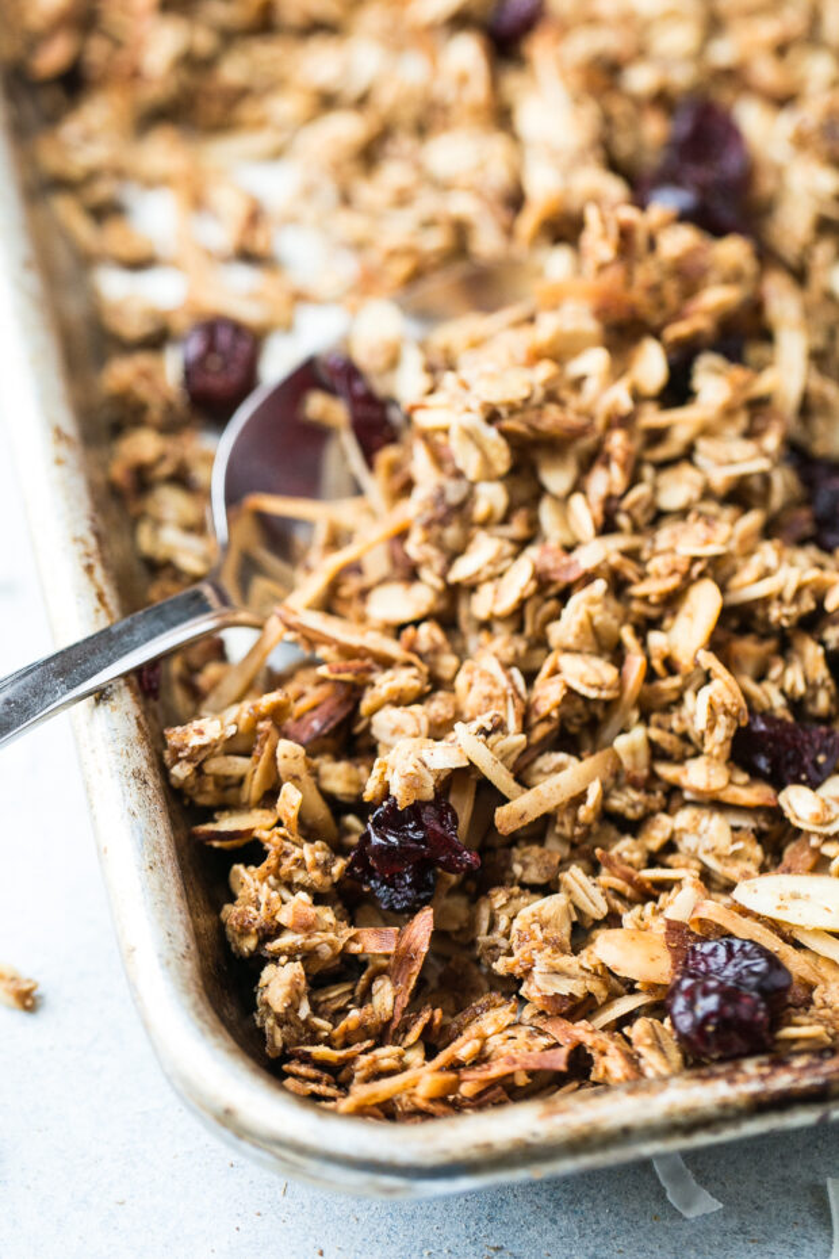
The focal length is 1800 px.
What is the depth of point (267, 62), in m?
0.25
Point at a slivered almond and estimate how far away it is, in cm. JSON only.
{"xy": [694, 622], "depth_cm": 18.3}
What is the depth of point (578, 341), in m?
0.20
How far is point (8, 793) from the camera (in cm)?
20.2
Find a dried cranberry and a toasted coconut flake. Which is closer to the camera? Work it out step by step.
Dried cranberry: pixel (703, 169), depth ≈ 23.0 cm
Toasted coconut flake: pixel (344, 635), depth ≈ 18.6 cm
Compare the depths: 18.6 < 23.0
Closer to the camera: toasted coconut flake
